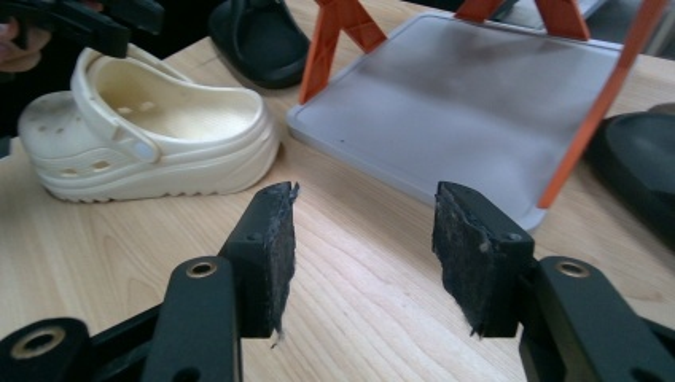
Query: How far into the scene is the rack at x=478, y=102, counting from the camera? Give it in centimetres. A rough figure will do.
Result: 31 centimetres.
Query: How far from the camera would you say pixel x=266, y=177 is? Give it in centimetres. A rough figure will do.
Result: 31 centimetres.
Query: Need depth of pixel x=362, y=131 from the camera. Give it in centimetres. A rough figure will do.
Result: 31 centimetres.
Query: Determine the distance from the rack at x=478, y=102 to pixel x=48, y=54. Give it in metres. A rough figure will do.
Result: 0.54 metres.
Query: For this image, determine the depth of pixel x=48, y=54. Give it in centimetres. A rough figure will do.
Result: 46 centimetres.
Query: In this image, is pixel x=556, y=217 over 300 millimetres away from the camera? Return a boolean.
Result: False
